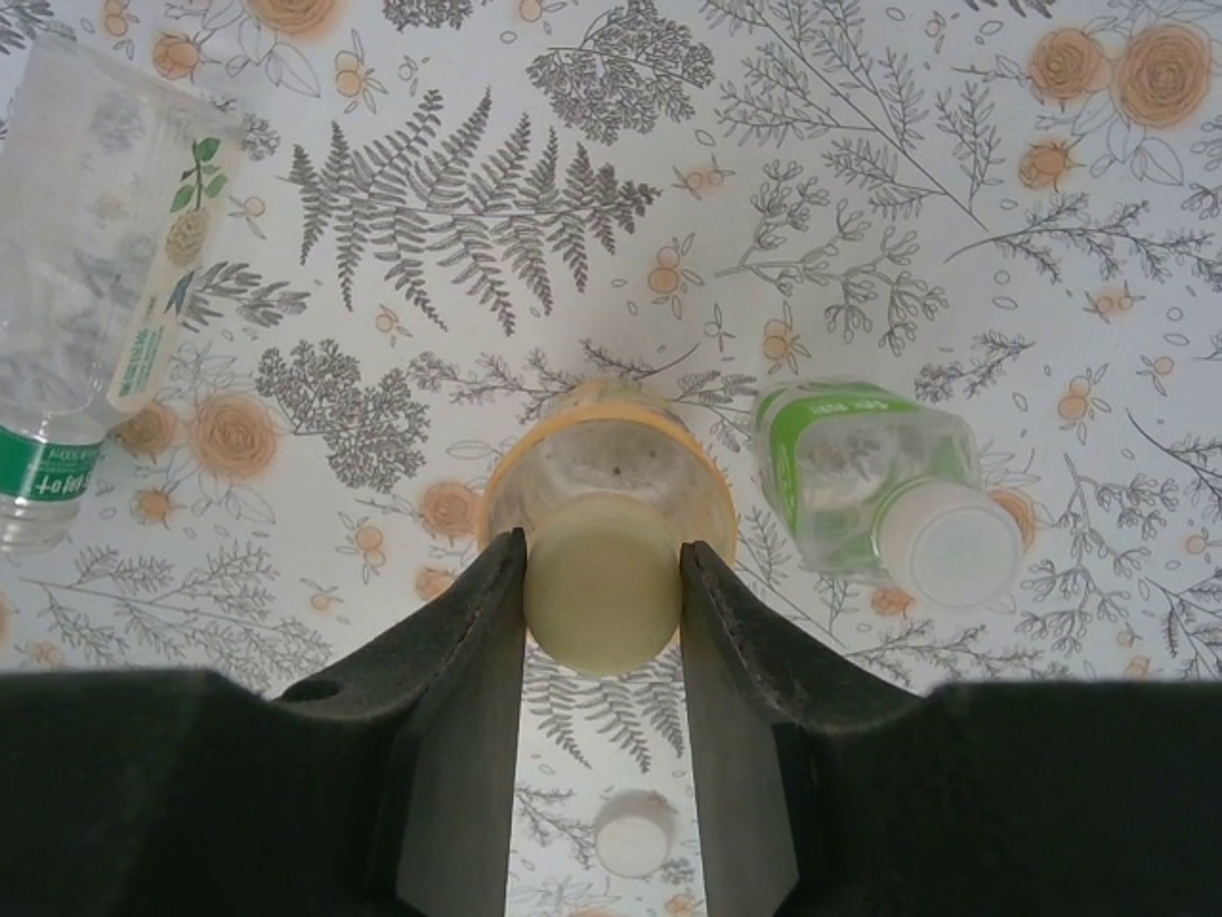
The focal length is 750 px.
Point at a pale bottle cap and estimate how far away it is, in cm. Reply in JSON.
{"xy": [604, 591], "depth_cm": 13.7}
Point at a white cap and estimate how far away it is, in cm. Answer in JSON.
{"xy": [948, 543], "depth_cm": 18.7}
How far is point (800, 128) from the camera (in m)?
0.32
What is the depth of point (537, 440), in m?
0.17
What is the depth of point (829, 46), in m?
0.31
